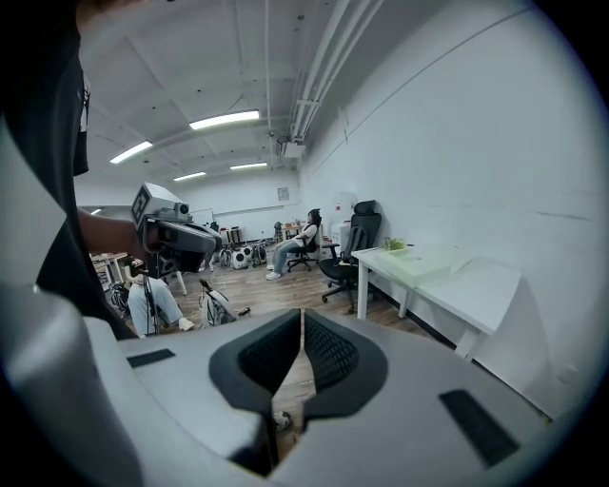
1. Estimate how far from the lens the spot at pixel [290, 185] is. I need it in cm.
I'd say 593 cm.
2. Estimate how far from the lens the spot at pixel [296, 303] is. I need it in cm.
I'd say 168 cm.
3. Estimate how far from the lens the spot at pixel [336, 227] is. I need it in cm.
I'd say 206 cm.
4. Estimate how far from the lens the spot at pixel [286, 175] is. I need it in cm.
I'd say 584 cm.
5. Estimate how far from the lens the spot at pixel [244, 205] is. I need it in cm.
I'd say 563 cm.
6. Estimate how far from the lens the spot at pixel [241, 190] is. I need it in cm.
I'd say 551 cm.
